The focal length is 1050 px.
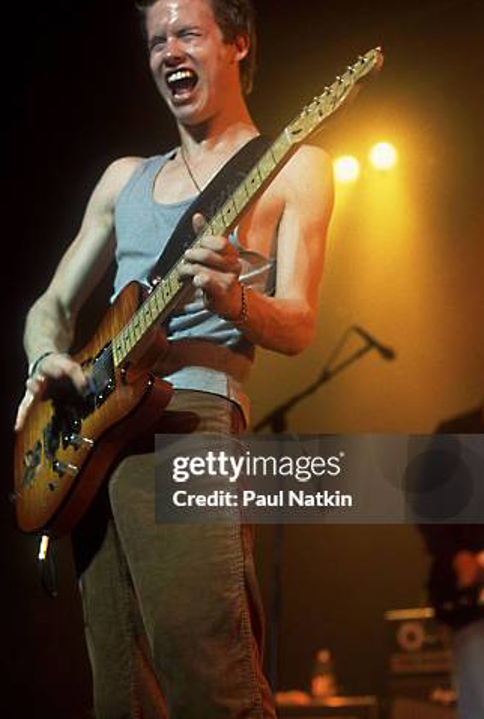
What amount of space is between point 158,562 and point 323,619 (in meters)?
3.46

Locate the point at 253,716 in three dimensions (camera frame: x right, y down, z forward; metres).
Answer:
(0.02, 0.49, 1.46)

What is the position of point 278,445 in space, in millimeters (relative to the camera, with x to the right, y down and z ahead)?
(70, 162, 1998)

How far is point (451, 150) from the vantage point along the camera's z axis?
3.47 metres

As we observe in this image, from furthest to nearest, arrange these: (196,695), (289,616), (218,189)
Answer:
(289,616) → (218,189) → (196,695)

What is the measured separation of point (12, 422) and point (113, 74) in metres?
1.27

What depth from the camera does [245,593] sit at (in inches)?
59.9

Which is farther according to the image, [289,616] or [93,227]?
[289,616]

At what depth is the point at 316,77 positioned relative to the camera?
3.37m

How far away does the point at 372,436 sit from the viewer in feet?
11.0

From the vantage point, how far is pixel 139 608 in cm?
164

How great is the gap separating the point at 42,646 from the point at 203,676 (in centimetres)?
190

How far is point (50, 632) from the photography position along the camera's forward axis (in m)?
3.19

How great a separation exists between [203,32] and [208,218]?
0.44 m

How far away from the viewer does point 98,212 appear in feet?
6.65

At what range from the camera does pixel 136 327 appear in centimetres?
168

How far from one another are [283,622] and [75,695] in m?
1.80

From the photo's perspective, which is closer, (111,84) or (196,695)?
(196,695)

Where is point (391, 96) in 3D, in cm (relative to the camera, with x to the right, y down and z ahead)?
(51, -90, 358)

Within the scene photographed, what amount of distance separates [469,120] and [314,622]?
8.12 ft

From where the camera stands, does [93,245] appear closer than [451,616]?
Yes

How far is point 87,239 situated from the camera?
2.03m

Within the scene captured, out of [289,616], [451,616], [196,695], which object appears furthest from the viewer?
[289,616]
